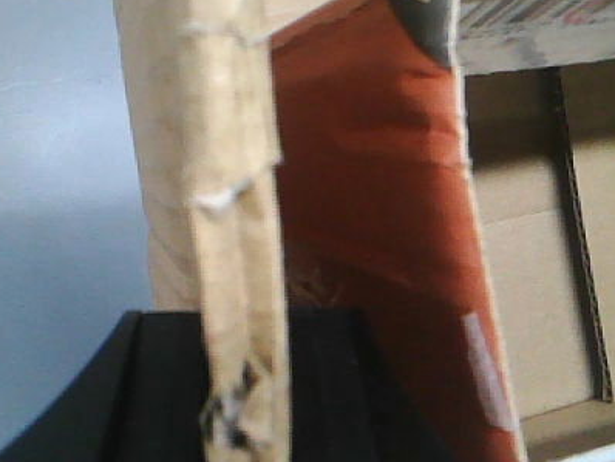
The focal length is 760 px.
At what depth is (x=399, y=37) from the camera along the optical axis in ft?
0.393

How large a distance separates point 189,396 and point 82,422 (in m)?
0.014

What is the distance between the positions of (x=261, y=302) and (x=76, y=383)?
2.5 cm

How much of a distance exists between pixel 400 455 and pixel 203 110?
4.4cm

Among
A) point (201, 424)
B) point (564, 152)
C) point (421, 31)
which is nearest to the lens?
point (201, 424)

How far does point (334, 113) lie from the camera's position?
0.467 feet

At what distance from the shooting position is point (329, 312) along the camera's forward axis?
0.108 meters

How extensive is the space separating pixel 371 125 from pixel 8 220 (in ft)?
4.101

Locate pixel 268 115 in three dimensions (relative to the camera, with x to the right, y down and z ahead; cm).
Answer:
(-0.5, -1.5, 9.5)

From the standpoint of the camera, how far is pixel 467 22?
18.8 cm

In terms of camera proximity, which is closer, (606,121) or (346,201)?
(346,201)

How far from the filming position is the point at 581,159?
0.988 feet

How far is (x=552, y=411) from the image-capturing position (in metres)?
0.307

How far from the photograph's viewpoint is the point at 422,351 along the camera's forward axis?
12.6 centimetres

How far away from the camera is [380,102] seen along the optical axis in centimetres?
12.0

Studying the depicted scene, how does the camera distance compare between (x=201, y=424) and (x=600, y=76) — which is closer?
(x=201, y=424)

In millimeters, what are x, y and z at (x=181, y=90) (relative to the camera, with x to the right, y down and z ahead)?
(-16, -18, 93)
